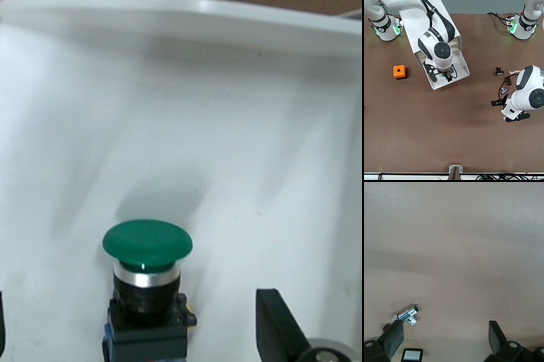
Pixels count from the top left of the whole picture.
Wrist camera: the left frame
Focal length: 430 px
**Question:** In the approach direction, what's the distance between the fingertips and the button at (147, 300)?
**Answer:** 0.9 cm

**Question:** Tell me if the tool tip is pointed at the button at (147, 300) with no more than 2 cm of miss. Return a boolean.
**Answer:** True

